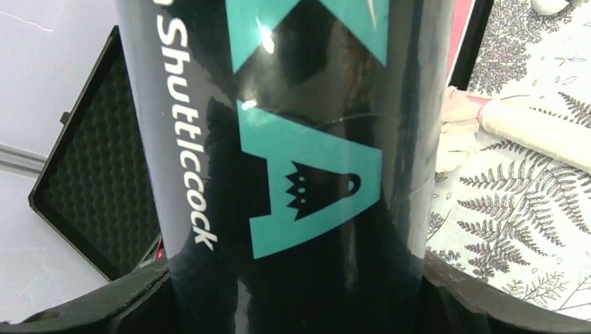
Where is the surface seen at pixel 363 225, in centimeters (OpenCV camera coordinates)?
(1.2, 1.1, 6.8)

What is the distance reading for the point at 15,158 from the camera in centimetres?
66.3

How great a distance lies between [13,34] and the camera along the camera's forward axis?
0.571 m

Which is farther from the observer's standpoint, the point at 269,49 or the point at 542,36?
the point at 542,36

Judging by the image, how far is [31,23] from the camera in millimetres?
571

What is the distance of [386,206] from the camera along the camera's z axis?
6.9cm

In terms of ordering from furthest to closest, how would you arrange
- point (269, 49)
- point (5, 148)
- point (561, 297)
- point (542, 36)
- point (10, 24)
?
1. point (5, 148)
2. point (10, 24)
3. point (542, 36)
4. point (561, 297)
5. point (269, 49)

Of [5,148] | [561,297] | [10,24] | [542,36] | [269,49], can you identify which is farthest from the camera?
[5,148]

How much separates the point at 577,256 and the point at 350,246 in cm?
25.4

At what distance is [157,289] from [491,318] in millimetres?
70

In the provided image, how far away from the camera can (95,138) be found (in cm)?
56.2

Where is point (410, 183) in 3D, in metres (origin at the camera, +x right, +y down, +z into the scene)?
(0.021, 0.003, 0.071)

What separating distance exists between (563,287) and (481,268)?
0.055m

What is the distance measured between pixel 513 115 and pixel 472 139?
41 mm

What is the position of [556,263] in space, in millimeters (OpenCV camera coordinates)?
(178, 66, 252)

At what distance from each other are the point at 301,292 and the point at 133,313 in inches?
1.31

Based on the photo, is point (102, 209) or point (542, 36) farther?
point (102, 209)

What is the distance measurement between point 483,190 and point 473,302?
0.253 metres

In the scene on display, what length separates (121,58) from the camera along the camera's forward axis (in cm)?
52.5

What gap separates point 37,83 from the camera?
62.3 centimetres

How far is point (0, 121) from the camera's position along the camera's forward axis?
2.081ft

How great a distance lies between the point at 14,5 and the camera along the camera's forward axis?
55.2cm
